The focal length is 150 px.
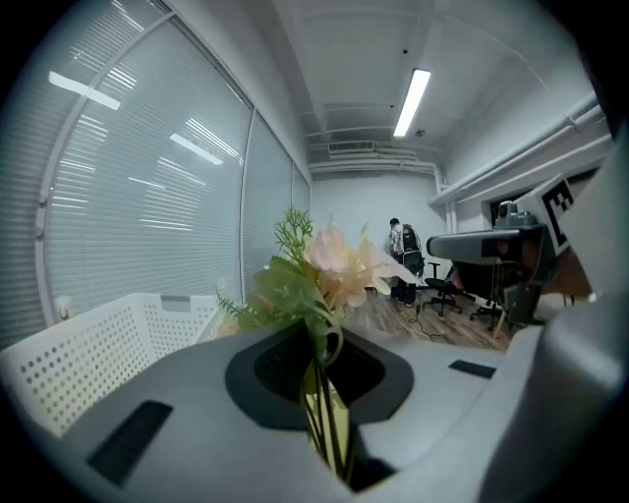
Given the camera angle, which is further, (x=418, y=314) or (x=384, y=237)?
(x=384, y=237)

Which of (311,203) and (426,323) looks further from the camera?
(311,203)

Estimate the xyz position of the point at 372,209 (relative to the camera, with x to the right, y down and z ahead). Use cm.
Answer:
(127.7, -85.4, 301.1)

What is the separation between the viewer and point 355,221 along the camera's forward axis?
3087 millimetres

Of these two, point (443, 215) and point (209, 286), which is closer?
point (209, 286)

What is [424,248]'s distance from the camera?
2.807m

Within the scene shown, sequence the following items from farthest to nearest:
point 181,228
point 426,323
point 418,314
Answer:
point 418,314 → point 426,323 → point 181,228

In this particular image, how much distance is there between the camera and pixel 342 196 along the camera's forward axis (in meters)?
3.121

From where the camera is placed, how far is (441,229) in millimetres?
2698

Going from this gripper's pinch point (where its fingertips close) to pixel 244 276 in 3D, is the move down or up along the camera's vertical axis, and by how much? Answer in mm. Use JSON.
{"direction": "down", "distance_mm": 163}

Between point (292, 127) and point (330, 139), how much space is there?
1.146m

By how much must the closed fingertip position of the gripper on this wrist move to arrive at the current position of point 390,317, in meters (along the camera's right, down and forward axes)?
(1.097, 0.934, 1.768)

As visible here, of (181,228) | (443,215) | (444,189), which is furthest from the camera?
(443,215)

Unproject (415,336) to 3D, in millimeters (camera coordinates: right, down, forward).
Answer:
(1167, 1006, 1363)

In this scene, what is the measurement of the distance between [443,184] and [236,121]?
3.780 m

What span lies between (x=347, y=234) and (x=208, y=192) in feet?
8.976

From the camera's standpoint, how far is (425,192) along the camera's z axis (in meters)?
2.753

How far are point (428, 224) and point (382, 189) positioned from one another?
130.1 centimetres

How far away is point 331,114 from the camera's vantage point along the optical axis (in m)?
2.060

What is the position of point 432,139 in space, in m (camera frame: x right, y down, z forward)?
(2.407, -2.234, 2.084)

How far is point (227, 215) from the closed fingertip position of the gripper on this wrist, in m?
1.045

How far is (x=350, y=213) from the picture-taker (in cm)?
310.0

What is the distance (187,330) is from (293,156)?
2.387 m

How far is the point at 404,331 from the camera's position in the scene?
1.499 m

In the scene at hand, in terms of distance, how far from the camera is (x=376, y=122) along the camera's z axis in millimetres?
2133

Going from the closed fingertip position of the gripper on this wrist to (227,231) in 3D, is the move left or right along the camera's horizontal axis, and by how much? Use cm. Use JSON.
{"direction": "left", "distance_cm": 59.6}

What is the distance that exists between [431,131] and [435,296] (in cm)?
318.6
